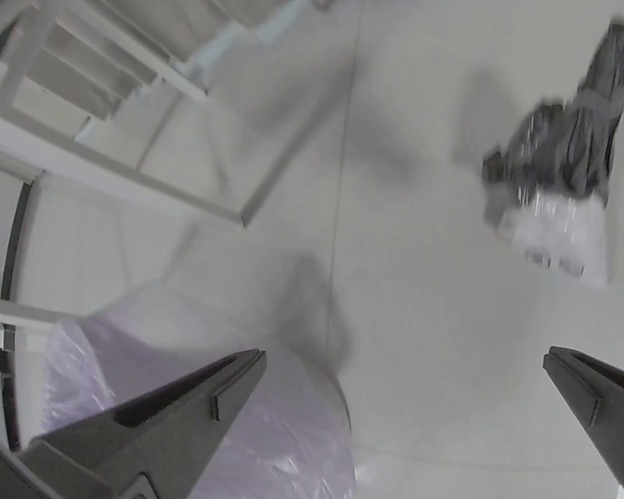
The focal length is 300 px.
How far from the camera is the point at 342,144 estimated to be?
387 mm

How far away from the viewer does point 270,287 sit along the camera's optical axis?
0.413m

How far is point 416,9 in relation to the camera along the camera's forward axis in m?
0.361

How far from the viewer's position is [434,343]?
27.9 cm

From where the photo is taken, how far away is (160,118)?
75.0 centimetres

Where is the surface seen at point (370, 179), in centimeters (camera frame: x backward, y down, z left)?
(-35.2, -8.4, -6.9)

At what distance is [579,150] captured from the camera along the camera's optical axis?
4.20 inches

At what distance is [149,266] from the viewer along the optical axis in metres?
0.606

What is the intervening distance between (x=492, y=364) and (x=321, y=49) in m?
0.524

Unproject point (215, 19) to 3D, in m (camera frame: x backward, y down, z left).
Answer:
(-0.631, -0.544, 0.274)

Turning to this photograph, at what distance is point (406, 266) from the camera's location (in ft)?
1.014

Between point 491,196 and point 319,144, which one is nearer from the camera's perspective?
point 491,196

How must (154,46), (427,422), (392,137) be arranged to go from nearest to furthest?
(427,422) → (392,137) → (154,46)

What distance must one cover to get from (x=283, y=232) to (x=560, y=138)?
0.345m

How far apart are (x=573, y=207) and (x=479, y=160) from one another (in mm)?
138

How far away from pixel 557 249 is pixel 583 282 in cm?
5.0

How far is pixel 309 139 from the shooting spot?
1.389ft

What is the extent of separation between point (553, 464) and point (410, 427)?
145mm

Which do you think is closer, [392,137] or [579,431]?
[579,431]

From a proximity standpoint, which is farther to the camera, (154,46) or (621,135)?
(154,46)

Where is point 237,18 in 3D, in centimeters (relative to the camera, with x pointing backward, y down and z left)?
(-54.9, -47.7, 19.1)

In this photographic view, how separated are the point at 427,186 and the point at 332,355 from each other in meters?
0.219

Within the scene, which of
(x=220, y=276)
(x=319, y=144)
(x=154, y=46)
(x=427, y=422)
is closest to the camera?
(x=427, y=422)
